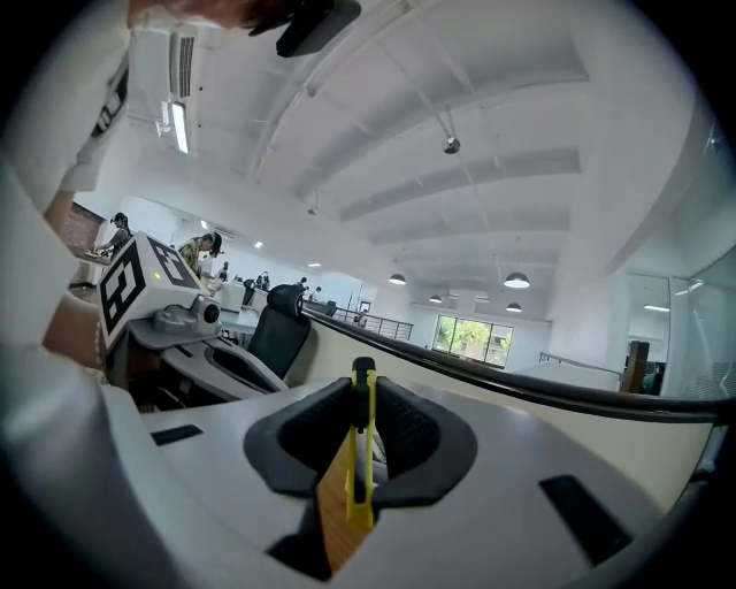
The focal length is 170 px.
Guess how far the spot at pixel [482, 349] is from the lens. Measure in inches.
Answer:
~197.7 in
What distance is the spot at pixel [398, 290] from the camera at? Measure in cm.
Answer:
~593.3 cm
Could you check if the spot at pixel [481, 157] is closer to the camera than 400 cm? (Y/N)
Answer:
Y
